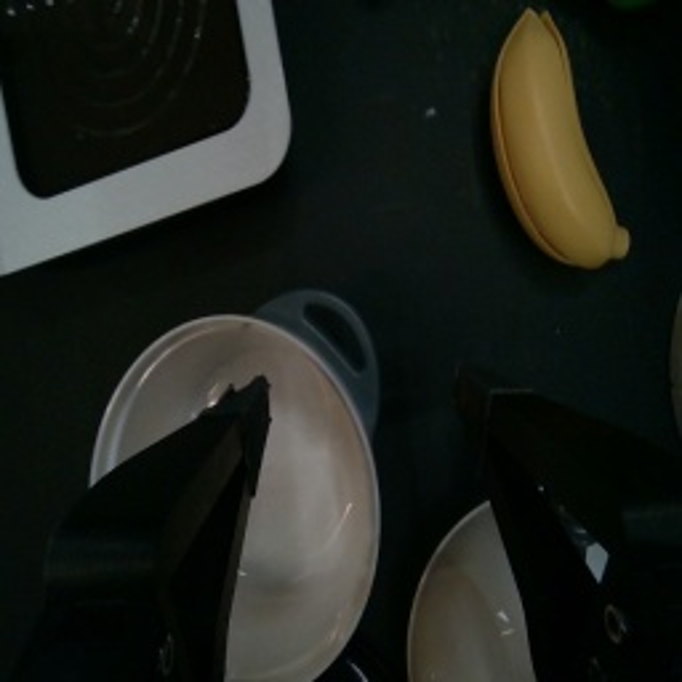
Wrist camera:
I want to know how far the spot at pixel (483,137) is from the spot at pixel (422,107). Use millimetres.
About 38 mm
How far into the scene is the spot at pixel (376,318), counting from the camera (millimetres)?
About 245 mm
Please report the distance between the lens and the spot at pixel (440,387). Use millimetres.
About 244 mm
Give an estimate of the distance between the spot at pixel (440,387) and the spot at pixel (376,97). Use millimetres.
About 133 mm
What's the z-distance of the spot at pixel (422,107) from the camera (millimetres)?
About 243 mm
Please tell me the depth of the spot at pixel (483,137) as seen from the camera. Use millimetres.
About 242 mm
